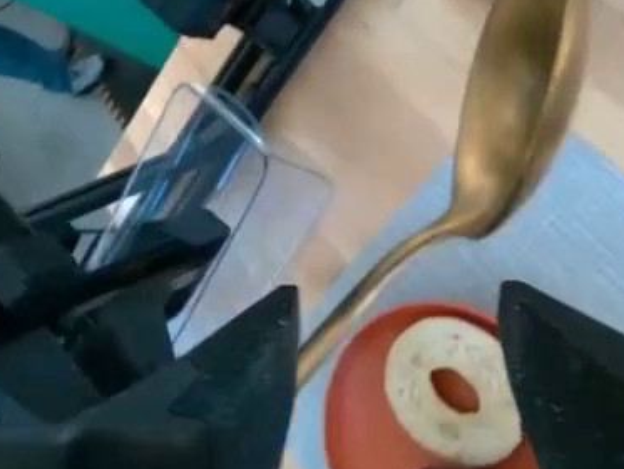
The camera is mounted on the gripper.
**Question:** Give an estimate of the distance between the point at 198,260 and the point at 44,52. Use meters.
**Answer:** I'd say 2.422 meters.

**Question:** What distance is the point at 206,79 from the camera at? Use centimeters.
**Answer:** Somewhere near 62.0 centimeters.

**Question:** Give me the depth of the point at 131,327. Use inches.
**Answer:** It's about 6.5 inches away.

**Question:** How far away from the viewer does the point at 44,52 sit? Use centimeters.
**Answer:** Looks like 226.8 centimeters.

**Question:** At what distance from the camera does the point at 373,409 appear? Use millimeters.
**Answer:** The depth is 430 millimeters.

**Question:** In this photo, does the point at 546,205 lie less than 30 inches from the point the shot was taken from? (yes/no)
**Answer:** yes

